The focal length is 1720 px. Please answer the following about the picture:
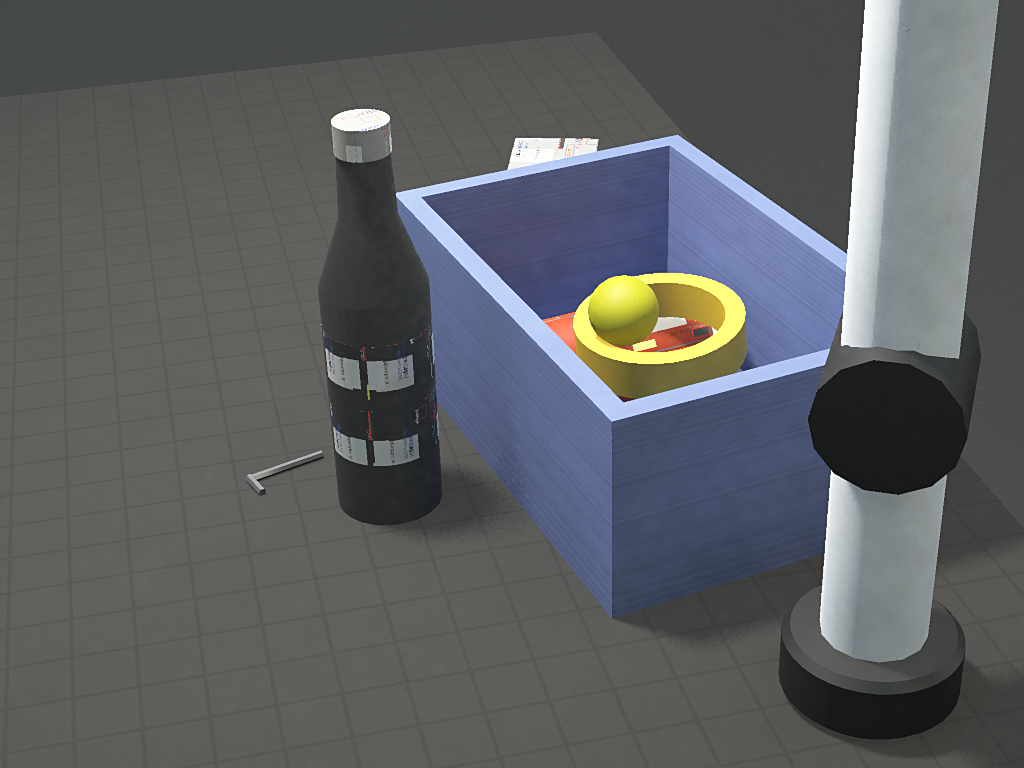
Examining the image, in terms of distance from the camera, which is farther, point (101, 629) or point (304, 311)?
point (304, 311)

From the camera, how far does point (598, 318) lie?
3.133 ft

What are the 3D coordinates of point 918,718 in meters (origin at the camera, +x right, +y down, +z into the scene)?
(0.188, 0.155, 0.797)

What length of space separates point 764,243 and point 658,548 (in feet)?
0.789

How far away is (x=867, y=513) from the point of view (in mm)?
761

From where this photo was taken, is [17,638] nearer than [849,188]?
Yes

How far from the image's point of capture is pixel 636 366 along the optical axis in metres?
0.946

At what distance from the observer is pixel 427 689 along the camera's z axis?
846 millimetres

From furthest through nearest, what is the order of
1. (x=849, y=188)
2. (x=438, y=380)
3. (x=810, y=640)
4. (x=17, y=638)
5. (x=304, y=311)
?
1. (x=849, y=188)
2. (x=304, y=311)
3. (x=438, y=380)
4. (x=17, y=638)
5. (x=810, y=640)

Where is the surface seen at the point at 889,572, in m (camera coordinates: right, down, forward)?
(0.170, 0.085, 0.773)

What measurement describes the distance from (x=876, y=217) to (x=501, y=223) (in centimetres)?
43.0

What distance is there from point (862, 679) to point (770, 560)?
0.137 metres

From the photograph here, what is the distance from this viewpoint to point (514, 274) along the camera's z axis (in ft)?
3.659

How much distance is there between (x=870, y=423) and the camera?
0.725 m

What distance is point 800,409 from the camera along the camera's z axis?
876 millimetres

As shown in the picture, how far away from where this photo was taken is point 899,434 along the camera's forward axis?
0.724m

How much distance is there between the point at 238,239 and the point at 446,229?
322 millimetres

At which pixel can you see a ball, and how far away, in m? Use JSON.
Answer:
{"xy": [623, 310], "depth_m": 0.948}
